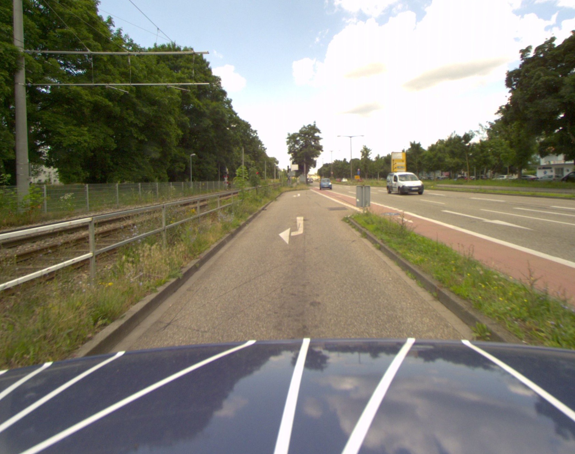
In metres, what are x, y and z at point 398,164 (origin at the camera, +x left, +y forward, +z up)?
(-23.61, 62.68, 13.23)

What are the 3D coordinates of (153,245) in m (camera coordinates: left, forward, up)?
(2.72, 6.64, -0.34)

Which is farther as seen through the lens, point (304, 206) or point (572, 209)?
point (304, 206)

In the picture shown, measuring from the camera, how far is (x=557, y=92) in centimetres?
2265

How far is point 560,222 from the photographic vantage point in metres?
9.05

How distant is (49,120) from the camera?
57.9ft

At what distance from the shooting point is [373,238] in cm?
747

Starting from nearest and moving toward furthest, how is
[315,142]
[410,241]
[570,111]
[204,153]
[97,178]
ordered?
[410,241] < [570,111] < [97,178] < [204,153] < [315,142]

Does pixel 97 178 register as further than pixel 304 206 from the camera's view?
Yes

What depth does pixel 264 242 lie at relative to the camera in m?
8.49

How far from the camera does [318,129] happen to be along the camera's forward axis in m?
60.0

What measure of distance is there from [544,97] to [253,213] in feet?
89.7

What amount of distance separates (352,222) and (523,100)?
2477 centimetres

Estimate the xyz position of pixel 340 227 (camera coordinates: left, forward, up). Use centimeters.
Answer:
(-177, 1009, 2)

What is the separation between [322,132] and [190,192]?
3919cm

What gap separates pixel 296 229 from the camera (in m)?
10.2

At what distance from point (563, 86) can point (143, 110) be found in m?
33.2

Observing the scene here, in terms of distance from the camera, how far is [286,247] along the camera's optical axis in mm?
7712

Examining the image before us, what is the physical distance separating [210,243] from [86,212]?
41.0 feet

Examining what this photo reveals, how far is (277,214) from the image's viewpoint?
14623 millimetres

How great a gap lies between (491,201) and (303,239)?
12614 mm

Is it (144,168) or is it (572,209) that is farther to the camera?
(144,168)

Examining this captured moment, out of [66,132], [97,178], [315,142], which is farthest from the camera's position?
[315,142]
